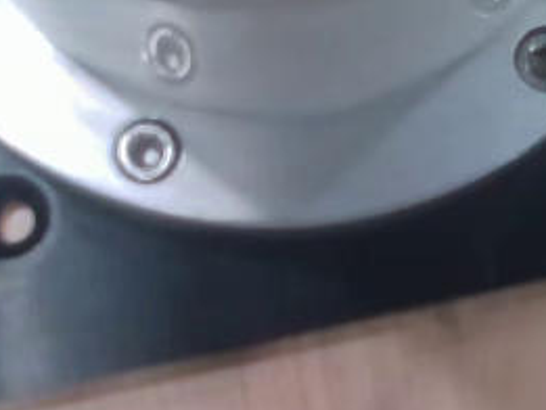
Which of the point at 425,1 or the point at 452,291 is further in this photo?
the point at 452,291

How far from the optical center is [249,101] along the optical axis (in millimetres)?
166

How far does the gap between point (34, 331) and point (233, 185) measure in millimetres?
36

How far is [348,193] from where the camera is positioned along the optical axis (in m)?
0.168

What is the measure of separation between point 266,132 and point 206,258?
0.070ft

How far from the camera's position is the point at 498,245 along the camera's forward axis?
17.7 cm

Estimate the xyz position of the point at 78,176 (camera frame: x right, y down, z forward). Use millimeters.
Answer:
(-26, -4, 171)

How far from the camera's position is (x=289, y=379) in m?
0.179

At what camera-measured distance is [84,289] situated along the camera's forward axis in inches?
7.06

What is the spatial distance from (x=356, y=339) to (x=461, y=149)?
0.104ft

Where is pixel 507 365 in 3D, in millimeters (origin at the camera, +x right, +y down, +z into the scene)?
(33, 23, 178)

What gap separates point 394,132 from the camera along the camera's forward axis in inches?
6.62

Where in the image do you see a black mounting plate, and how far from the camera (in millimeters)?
[329,277], 178 millimeters

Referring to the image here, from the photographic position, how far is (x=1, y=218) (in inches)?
7.29

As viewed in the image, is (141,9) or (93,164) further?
(93,164)

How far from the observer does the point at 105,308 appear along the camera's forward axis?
17.9 cm

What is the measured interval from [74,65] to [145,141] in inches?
0.55

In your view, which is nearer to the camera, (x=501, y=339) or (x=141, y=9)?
(x=141, y=9)
